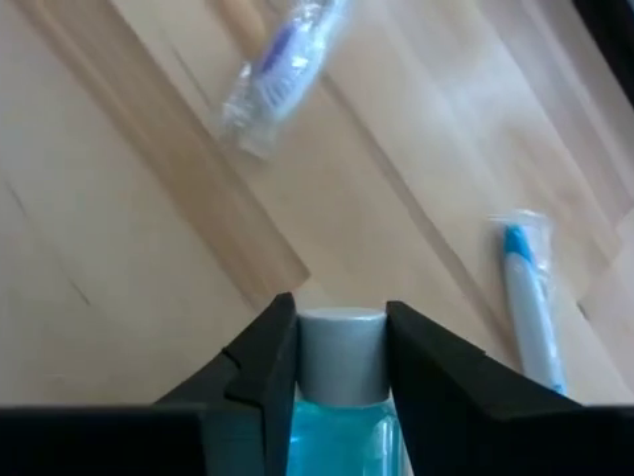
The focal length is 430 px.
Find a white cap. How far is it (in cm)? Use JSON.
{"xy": [342, 370], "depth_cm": 9.3}
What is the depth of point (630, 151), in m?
0.204
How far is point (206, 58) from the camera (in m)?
0.134
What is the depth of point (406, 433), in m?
0.088
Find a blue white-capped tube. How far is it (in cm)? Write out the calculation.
Location: (525, 290)
Edges: (512, 314), (548, 306)
Size in the image = sqrt((548 - 512)^2 + (314 - 306)^2) = 37 px
True size ≈ 1.4 cm
Distance = focal length * true size / size in the image = 430 * 1.4 / 37 = 16.3 cm
